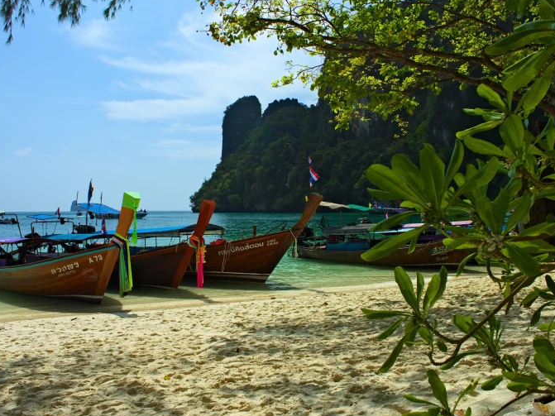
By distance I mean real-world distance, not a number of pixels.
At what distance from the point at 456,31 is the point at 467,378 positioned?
629cm

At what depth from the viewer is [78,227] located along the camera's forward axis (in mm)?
19123

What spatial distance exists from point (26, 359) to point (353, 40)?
4.69m

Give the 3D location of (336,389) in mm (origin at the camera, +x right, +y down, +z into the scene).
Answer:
(362, 1124, 2816)

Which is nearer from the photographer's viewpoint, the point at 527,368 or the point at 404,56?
the point at 527,368

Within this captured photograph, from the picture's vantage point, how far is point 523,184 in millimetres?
848

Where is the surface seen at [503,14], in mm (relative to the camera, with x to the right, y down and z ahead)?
(3861, -3314, 7878)

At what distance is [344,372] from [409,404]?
68cm

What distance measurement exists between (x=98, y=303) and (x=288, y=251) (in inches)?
506

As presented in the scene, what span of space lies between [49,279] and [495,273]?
10.7 metres

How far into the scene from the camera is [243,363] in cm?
346

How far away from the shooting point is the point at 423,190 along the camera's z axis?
0.69m

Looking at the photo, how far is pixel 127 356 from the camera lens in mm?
3851

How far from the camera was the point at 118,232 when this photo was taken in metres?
7.26

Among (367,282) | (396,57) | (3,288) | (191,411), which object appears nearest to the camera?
(191,411)

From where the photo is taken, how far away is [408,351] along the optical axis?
3.39m

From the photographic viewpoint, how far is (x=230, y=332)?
4558mm

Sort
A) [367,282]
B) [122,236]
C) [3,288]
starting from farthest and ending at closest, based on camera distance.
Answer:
[367,282], [3,288], [122,236]

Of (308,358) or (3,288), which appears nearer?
(308,358)

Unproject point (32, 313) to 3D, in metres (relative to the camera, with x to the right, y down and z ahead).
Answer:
(-4.18, 1.81, 7.61)

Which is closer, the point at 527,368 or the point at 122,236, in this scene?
the point at 527,368

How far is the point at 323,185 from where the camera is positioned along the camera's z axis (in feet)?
231

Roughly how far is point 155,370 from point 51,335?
2.21 m
